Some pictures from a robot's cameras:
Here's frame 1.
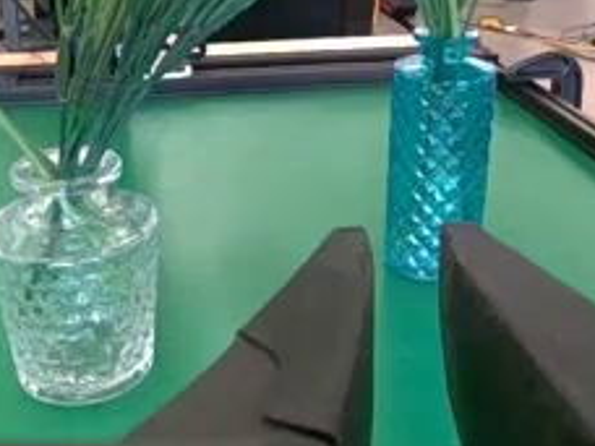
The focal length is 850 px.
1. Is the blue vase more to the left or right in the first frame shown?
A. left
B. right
B. right
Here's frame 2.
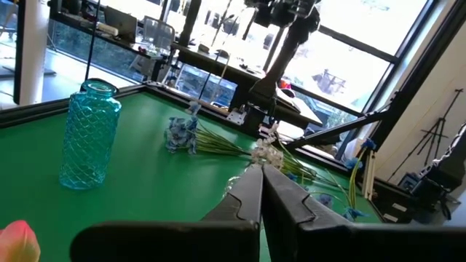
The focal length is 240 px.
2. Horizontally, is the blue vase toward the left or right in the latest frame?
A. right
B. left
B. left
